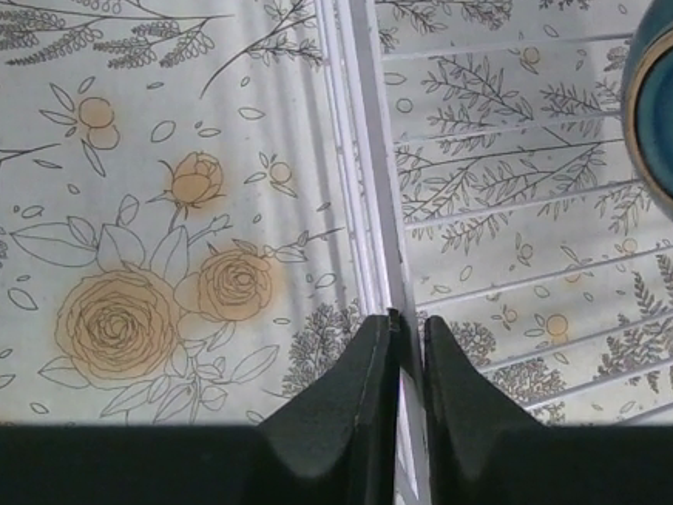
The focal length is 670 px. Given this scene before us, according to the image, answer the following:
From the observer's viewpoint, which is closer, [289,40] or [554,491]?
[554,491]

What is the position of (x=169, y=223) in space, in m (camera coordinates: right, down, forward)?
(-0.057, -0.010, 0.238)

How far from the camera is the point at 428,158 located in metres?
0.262

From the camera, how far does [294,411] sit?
91mm

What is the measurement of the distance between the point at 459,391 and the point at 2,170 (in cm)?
18.2

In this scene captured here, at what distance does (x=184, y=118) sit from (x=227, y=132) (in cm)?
1.5

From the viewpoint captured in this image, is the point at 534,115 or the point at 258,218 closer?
the point at 258,218

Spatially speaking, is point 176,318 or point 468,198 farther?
point 468,198

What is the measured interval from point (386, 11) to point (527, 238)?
0.110 metres

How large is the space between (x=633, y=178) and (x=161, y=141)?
0.204 m

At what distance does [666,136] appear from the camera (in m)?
0.185

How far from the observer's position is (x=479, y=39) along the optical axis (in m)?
0.262

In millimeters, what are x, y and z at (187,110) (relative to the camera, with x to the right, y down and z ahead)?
(-50, -49, 236)

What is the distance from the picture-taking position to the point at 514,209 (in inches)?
10.84

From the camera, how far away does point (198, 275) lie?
9.58 inches

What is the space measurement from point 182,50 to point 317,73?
4.7cm

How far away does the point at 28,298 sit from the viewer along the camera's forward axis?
230mm

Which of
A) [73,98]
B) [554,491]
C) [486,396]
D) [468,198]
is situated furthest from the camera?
[468,198]

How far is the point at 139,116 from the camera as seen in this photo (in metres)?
0.232

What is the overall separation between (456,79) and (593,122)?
0.228 feet

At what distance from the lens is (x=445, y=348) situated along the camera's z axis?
116 mm

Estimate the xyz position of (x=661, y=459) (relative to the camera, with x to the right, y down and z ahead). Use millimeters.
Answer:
(16, 10, 32)

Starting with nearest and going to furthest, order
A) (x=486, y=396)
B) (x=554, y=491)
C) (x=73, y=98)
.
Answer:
(x=554, y=491)
(x=486, y=396)
(x=73, y=98)
